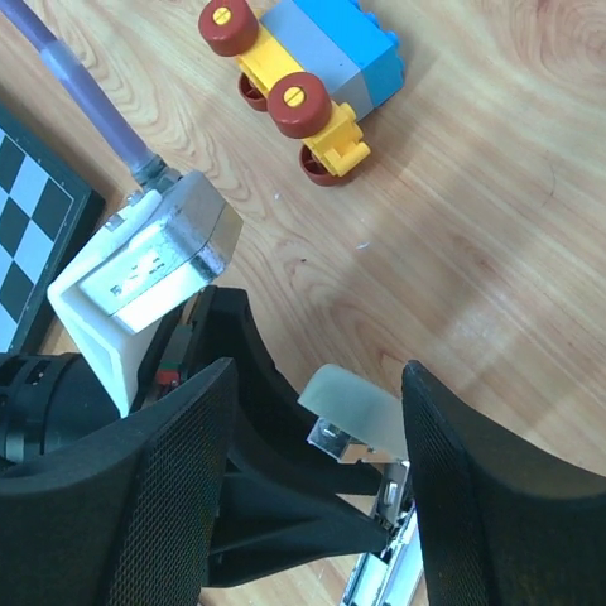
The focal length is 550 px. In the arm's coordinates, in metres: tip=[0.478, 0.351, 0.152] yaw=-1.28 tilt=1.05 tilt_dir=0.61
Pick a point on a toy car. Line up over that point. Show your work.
Toy car: pixel (316, 56)
Spot straight below the gripper: (455, 365)
Error right in the image ≈ -0.049 m
Error up in the image ≈ 0.145 m
Image right, in the arm's axes = (cos(yaw), sin(yaw)) = (cos(-1.28), sin(-1.28)) = (0.287, -0.958)
Image up, in the arm's axes = (-sin(yaw), cos(yaw)) = (0.958, 0.287)
Move = error right × image right + error up × image up = -0.049 × (0.287, -0.958) + 0.145 × (0.958, 0.287) = (0.125, 0.089) m
New position = tip + move = (0.478, 0.351) + (0.125, 0.089) = (0.603, 0.440) m
Length of the move = √(0.125² + 0.089²) = 0.153 m
Lined up to begin with (within 0.02 m)? 0.153 ≥ 0.02, so no
